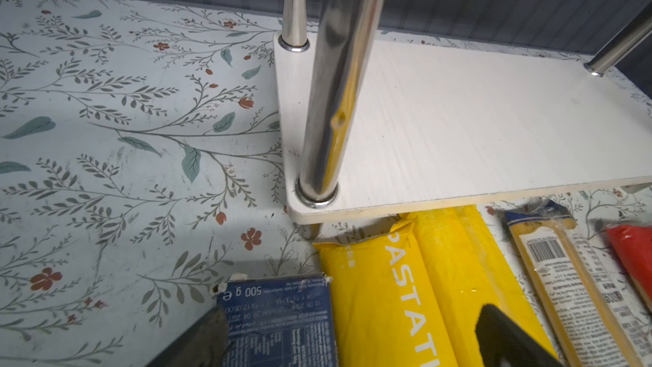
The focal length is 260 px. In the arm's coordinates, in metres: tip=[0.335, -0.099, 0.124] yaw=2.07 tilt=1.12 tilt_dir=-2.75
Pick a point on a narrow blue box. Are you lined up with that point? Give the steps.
Narrow blue box: at (279, 359)
Spot straight below the gripper: (324, 340)
Gap right in the image ≈ -0.025 m
Gap up in the image ≈ -0.009 m
Image right, in the arm's axes = (cos(yaw), sin(yaw)) = (cos(2.07), sin(2.07)) = (-0.479, 0.878)
Image up, in the arm's axes = (-sin(yaw), cos(yaw)) = (-0.878, -0.479)
Move = gap right × image right + gap up × image up = -0.025 × (-0.479, 0.878) + (-0.009) × (-0.878, -0.479) = (0.020, -0.018) m
New position = tip + move = (0.335, -0.099) + (0.020, -0.018) = (0.355, -0.117) m
Length of the move = √(0.020² + (-0.018)²) = 0.027 m
Lined up (within 0.02 m)? 0.027 ≥ 0.02, so no
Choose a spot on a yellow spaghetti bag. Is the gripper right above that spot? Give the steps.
Yellow spaghetti bag: at (469, 270)
Spot straight below the gripper: (324, 340)
Gap right in the image ≈ 0.116 m
Gap up in the image ≈ 0.048 m
Image right, in the arm's axes = (cos(yaw), sin(yaw)) = (cos(2.07), sin(2.07)) = (-0.479, 0.878)
Image up, in the arm's axes = (-sin(yaw), cos(yaw)) = (-0.878, -0.479)
Move = gap right × image right + gap up × image up = 0.116 × (-0.479, 0.878) + 0.048 × (-0.878, -0.479) = (-0.098, 0.079) m
New position = tip + move = (0.335, -0.099) + (-0.098, 0.079) = (0.237, -0.020) m
Length of the move = √((-0.098)² + 0.079²) = 0.126 m
Lined up (within 0.02 m)? 0.126 ≥ 0.02, so no
